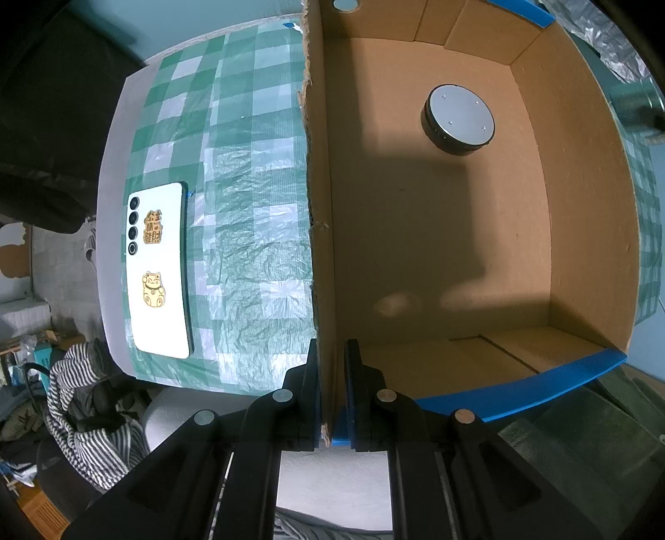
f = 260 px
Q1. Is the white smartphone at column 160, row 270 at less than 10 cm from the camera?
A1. No

